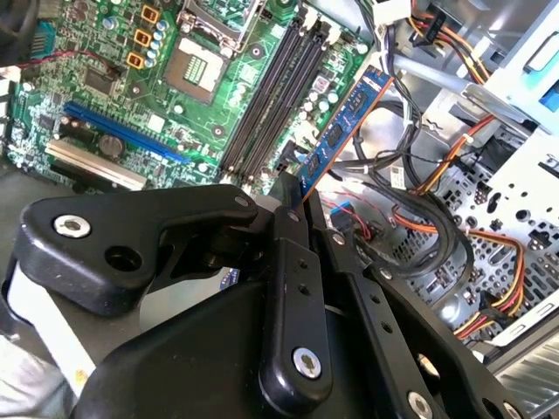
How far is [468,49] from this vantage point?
27.5cm

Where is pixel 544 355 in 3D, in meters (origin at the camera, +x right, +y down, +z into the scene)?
(0.403, 0.223, 0.519)

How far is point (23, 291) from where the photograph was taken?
0.070 metres

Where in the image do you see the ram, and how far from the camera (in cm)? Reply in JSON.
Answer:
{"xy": [345, 130], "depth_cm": 13.9}

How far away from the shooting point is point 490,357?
0.798 feet

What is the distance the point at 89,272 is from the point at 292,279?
4.3cm

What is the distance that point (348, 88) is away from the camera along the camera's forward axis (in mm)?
301

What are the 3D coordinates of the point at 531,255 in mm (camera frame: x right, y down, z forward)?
(183, 34, 247)

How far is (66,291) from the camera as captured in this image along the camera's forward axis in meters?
0.065

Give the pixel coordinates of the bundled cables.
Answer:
(428, 219)

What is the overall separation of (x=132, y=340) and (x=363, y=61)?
0.939ft

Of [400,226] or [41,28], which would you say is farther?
[400,226]

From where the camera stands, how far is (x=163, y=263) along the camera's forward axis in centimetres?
9.1

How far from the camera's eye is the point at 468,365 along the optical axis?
8.6 centimetres

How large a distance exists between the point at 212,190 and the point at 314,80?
0.214 m

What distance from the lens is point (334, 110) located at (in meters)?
0.308

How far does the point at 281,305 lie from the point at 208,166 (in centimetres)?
26.9

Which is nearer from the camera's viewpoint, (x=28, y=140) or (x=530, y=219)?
(x=530, y=219)

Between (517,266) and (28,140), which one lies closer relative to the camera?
(517,266)
